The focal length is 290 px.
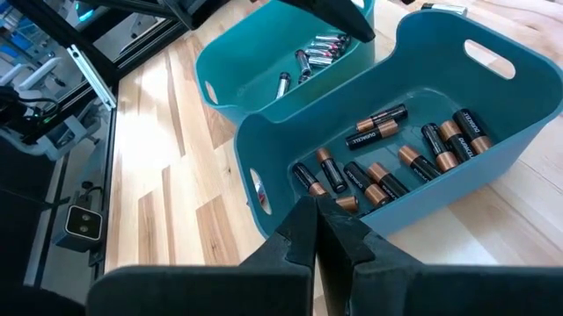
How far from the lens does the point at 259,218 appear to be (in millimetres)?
197

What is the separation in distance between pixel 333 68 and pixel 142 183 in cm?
30.9

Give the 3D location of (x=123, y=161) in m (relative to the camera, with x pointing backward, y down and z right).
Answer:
(-0.470, 0.001, -0.264)

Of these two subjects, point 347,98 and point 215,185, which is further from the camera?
point 215,185

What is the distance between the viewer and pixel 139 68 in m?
0.662

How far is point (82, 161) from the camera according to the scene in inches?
98.67

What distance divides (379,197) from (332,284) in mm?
168

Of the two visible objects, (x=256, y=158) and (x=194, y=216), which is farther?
(x=194, y=216)

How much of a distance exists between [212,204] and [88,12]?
0.953 m

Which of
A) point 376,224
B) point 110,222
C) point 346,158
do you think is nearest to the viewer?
point 376,224

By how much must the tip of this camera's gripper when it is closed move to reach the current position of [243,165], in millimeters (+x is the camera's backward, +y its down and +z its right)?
(-123, -14, -43)

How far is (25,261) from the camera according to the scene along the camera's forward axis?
2.054 metres

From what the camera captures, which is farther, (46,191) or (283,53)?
(46,191)

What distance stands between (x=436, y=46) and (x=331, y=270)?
0.241 metres

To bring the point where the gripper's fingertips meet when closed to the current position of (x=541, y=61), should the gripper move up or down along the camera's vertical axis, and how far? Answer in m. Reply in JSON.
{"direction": "up", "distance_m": 0.077}

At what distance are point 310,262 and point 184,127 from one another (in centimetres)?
42.1

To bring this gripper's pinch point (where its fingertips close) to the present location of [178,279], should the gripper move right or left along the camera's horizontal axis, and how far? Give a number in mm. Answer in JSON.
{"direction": "left", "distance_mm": 23}

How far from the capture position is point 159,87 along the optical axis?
560 mm

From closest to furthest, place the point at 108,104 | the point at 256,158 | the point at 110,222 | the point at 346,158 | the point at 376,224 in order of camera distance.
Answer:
the point at 376,224 < the point at 256,158 < the point at 346,158 < the point at 110,222 < the point at 108,104

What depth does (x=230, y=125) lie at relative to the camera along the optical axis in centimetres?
39.6

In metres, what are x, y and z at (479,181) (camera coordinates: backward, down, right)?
(-0.198, 0.015, 0.137)

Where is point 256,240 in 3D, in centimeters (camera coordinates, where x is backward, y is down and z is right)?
(-28.2, 7.9, -2.7)

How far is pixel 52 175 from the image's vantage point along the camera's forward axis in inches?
100.69

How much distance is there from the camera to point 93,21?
2.985ft

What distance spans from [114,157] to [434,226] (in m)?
0.490

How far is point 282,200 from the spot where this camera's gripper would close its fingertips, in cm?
15.3

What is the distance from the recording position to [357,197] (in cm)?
25.4
